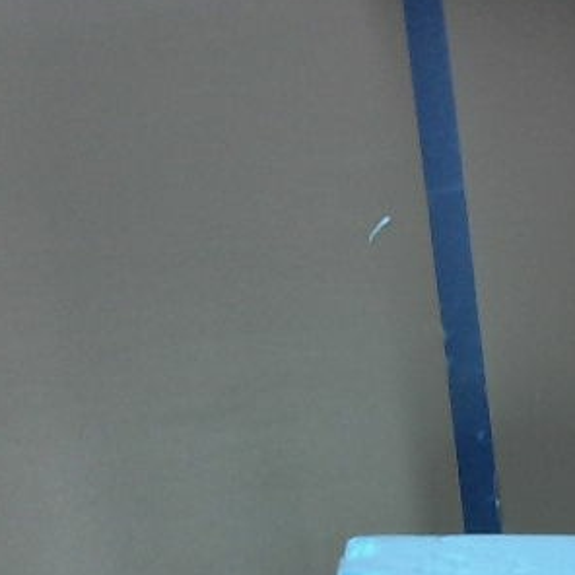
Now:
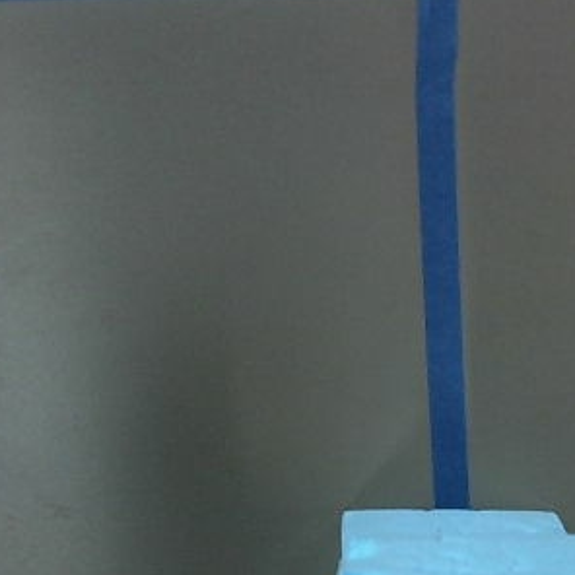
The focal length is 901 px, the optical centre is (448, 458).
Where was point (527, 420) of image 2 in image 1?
out of view
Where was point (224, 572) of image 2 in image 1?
out of view
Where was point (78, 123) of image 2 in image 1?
out of view
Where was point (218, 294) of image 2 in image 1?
out of view
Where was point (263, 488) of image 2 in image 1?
out of view
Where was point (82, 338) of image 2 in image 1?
out of view
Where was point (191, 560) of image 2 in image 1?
out of view
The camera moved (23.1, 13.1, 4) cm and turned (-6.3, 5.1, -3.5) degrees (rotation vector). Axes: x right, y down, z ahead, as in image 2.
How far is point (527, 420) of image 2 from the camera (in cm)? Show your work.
In image 1: out of view, so can't triangulate
Depth by eye ≈ 25.4 cm
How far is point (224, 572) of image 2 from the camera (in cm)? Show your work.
In image 1: out of view, so can't triangulate
Depth by eye ≈ 25.9 cm
